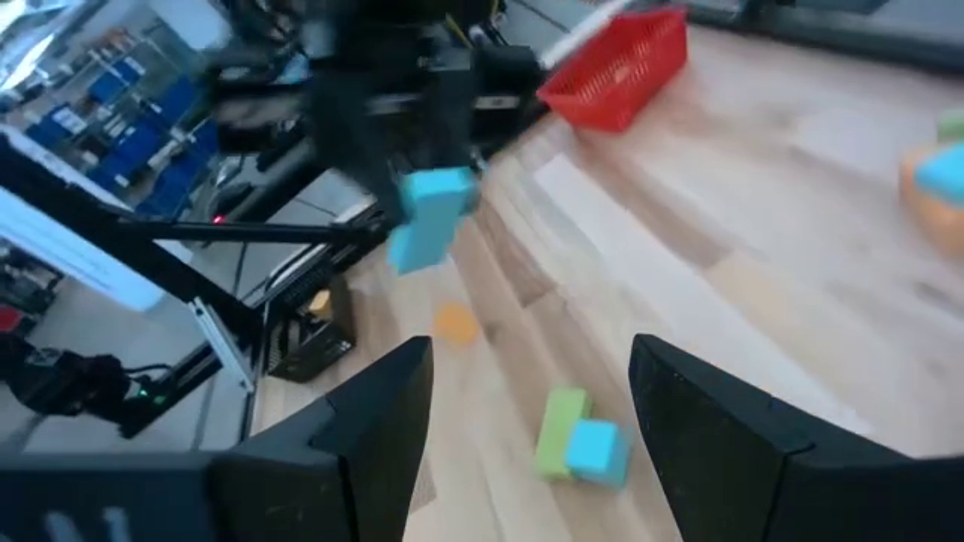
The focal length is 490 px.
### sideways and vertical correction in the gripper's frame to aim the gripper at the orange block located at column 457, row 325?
The gripper should go 0.043 metres left and 0.164 metres down.

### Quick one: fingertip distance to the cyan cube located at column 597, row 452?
0.218 metres, roughly.

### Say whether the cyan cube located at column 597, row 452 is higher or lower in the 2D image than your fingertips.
The cyan cube located at column 597, row 452 is lower in the 2D image.

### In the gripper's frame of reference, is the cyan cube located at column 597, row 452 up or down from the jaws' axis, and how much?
The up/down offset of the cyan cube located at column 597, row 452 from the tool axis, in the tool frame, is 0.151 metres down.

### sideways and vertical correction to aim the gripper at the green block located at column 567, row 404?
Just 0.044 metres right and 0.153 metres down.

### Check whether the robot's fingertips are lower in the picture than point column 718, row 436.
No.

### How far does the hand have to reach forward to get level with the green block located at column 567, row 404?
Around 0.198 metres to go.

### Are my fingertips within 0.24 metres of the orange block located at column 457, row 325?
no

